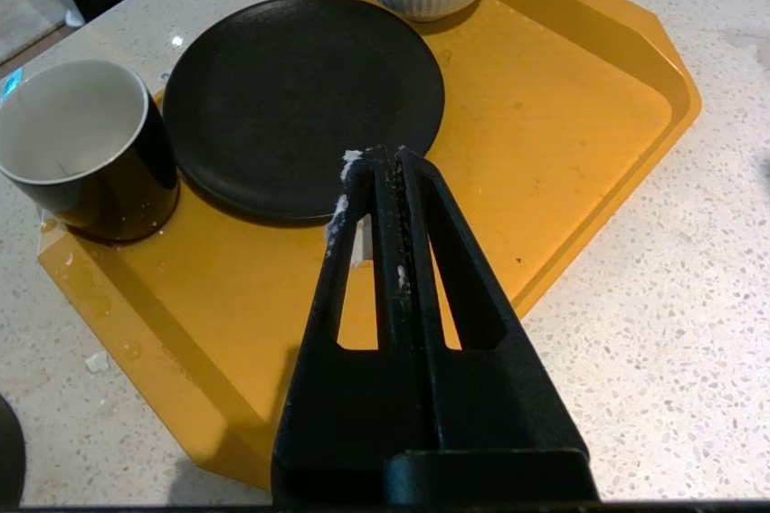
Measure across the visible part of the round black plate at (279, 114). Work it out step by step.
Real span ≈ 20.8 cm
Edges: (186, 179), (409, 27)
Span in the image = √((409 − 186)² + (179 − 27)²) = 270 px
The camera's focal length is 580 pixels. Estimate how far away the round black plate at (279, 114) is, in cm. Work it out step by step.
Depth = focal length × real span ÷ span in the image = 580 × 20.8 ÷ 270 = 44.7 cm
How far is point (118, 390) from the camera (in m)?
0.35
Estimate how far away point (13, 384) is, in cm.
35.5
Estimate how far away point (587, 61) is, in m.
0.45
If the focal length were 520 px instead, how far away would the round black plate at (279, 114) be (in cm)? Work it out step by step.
Depth = focal length × real span ÷ span in the image = 520 × 20.8 ÷ 270 = 40.1 cm
